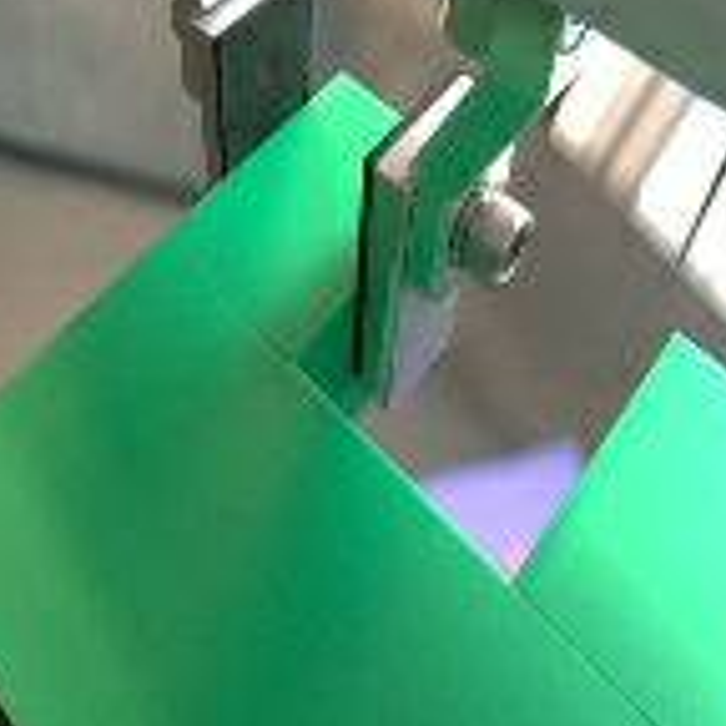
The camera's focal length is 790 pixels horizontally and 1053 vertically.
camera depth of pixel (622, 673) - 0.104 m
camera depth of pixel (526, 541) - 0.333 m
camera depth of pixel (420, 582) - 0.108 m
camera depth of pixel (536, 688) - 0.102 m
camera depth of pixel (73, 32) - 0.421 m
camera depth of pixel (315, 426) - 0.118 m
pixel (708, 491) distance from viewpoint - 0.118 m
